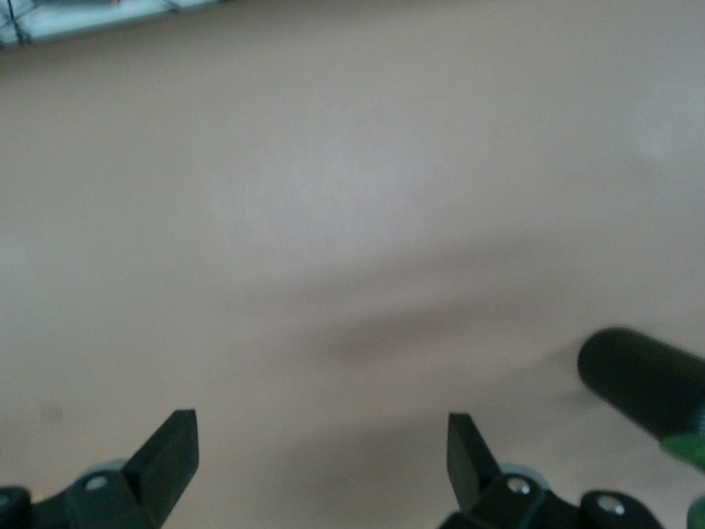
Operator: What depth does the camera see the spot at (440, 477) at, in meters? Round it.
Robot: 0.56 meters.
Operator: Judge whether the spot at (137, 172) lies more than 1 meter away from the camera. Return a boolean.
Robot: False
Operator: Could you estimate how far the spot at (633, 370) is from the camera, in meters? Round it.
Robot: 0.44 meters.
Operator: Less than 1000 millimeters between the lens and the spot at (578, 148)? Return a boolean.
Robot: True
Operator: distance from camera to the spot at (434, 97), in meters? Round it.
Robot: 0.51 meters.
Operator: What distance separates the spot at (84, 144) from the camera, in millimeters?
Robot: 522 millimeters.
